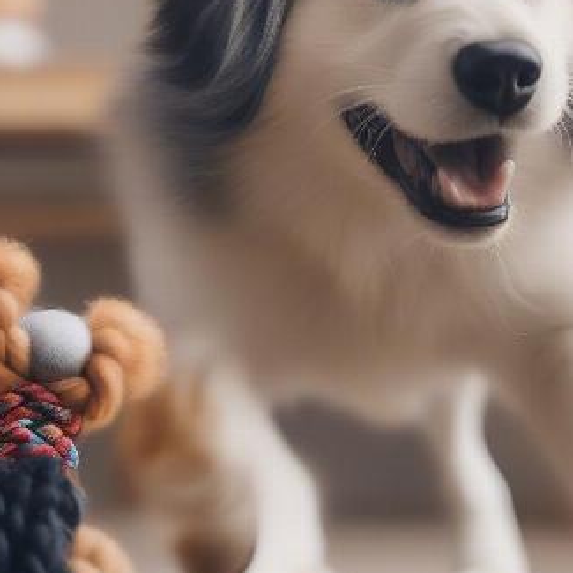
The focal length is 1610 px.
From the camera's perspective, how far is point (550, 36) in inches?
43.8

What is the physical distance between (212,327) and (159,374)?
447mm

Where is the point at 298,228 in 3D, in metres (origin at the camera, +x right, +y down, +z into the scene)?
(0.01, -0.04, 1.21)

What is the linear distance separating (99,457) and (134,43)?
92.2 inches

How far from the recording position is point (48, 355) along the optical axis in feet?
2.38

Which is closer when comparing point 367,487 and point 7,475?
point 7,475

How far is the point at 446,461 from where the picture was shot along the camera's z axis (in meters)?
1.66

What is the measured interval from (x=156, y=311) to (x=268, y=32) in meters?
0.25

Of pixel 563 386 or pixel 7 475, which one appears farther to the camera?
pixel 563 386

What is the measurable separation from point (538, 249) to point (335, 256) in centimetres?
15

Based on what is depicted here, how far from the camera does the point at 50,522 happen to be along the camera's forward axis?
0.69 metres

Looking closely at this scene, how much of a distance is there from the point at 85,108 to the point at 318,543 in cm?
161

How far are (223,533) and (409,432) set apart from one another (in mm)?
2461

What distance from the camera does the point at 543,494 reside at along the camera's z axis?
129 inches

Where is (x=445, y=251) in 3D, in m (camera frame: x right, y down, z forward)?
(0.11, -0.03, 1.17)

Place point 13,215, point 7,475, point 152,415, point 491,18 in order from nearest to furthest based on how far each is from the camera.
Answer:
point 7,475
point 491,18
point 152,415
point 13,215

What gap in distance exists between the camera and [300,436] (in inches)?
142

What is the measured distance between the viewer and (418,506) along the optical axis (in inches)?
130

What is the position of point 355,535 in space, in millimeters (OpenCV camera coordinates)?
(106, 382, 2488)

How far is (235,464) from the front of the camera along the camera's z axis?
1151 millimetres

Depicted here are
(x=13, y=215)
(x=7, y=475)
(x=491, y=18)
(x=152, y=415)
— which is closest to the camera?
(x=7, y=475)

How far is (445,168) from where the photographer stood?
1056 mm

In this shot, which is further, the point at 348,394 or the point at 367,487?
the point at 367,487
